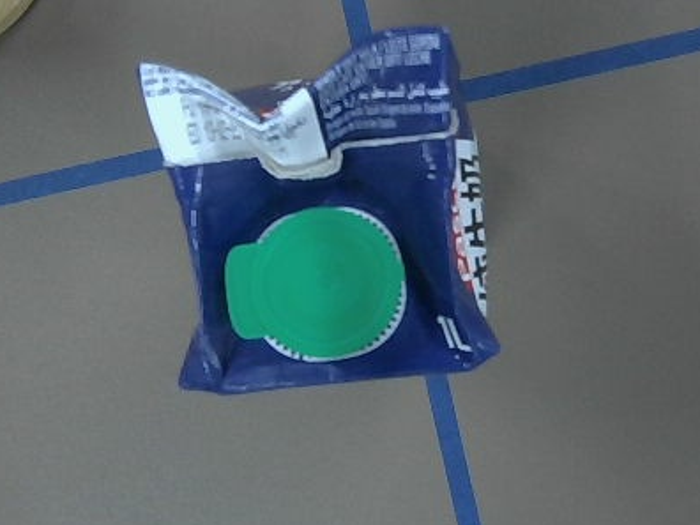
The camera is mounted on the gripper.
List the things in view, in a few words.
Blue carton with green cap, blue tape lines, grey surface, part of a pale rounded object
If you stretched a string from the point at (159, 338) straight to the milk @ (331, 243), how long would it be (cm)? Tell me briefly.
The direct distance between the point at (159, 338) and the milk @ (331, 243) works out to 22.5 cm.
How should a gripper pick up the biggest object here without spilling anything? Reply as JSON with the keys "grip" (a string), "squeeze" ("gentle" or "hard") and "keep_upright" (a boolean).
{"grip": "by two opposite sides", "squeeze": "gentle", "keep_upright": true}
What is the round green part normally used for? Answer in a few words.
Opening and resealing the container
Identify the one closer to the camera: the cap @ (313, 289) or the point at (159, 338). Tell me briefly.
Of the cap @ (313, 289) and the point at (159, 338), nearest the camera position is the cap @ (313, 289).
